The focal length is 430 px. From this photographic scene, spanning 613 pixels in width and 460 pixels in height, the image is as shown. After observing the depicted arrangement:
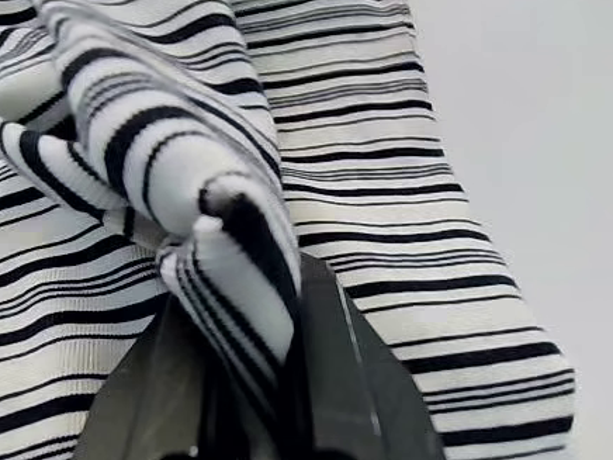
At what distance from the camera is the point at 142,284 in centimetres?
9.0

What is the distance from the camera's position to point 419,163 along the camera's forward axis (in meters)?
0.130

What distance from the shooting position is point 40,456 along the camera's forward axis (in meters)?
0.076

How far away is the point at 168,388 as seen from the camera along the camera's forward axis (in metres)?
0.057

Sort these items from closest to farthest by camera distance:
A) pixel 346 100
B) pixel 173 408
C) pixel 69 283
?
pixel 173 408 → pixel 69 283 → pixel 346 100

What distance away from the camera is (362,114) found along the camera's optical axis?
13.6 cm

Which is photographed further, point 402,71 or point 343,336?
point 402,71

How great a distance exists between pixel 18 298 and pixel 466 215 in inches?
4.63

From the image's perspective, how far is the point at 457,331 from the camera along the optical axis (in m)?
0.098

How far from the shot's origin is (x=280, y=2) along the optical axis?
148 mm

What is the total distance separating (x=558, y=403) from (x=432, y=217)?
51 millimetres

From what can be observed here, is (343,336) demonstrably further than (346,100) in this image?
No

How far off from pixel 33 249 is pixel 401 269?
0.091 meters

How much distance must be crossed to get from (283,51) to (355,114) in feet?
0.103

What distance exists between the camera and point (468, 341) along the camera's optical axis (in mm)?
98

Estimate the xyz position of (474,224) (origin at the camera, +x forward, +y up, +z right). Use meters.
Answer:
(0.123, 0.001, 0.046)

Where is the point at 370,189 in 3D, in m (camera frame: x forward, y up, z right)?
(0.120, 0.011, 0.017)

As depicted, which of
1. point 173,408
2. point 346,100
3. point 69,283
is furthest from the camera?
point 346,100

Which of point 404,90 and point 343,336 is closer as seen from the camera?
point 343,336

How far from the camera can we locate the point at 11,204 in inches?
4.13

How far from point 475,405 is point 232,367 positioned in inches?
2.27

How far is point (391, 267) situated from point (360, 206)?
2.0cm

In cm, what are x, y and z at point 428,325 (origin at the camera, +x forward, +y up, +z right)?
(9.8, -2.1, 2.7)
